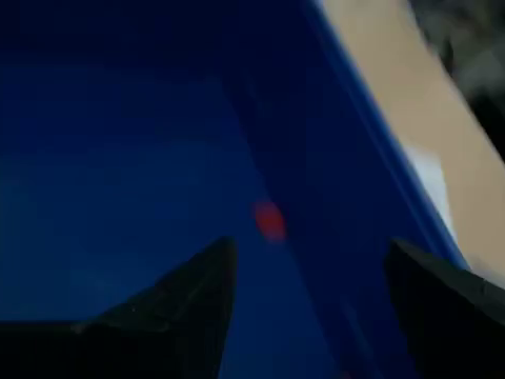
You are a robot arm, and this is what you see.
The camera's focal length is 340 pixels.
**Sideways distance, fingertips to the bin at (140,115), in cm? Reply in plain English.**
Just about 17.9 centimetres left.

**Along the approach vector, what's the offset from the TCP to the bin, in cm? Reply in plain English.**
About 33.4 centimetres, forward only.

